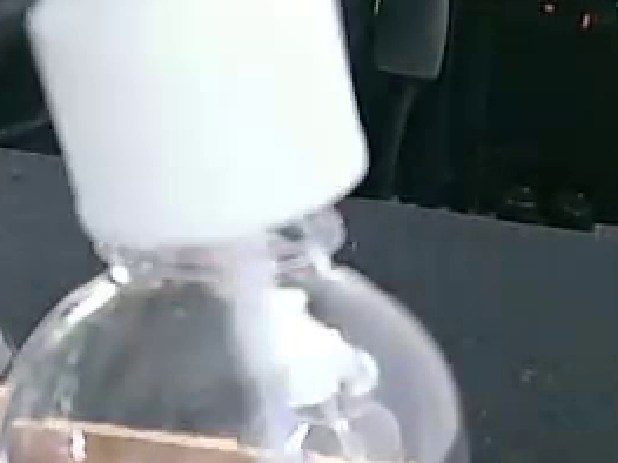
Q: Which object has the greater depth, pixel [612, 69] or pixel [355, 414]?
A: pixel [612, 69]
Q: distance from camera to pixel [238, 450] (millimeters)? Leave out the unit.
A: 94
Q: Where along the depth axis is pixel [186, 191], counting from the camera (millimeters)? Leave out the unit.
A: 89
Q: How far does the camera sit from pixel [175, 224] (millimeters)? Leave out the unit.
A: 90
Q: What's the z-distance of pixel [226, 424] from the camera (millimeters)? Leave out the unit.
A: 94
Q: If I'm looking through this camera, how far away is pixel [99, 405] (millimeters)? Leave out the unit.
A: 97
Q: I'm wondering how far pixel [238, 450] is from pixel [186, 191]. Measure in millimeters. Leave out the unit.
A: 24
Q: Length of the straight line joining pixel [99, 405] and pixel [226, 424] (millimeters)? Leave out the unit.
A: 12
